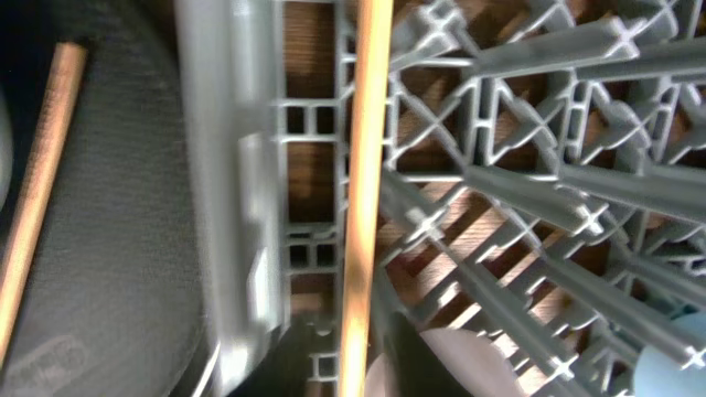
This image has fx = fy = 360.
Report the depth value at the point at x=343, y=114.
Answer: 0.166 m.
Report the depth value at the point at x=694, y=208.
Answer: 0.131 m.
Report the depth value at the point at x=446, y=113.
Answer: 0.171 m.
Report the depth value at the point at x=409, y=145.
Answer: 0.171 m.
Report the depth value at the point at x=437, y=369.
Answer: 0.063 m.
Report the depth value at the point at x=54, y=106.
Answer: 0.162 m.
